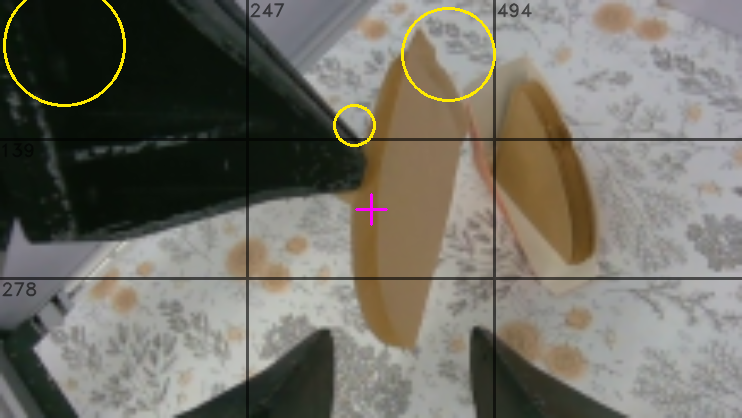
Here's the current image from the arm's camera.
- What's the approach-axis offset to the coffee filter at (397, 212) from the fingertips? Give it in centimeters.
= 4.4
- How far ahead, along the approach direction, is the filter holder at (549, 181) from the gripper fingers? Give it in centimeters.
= 22.1
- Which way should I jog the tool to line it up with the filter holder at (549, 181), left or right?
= right
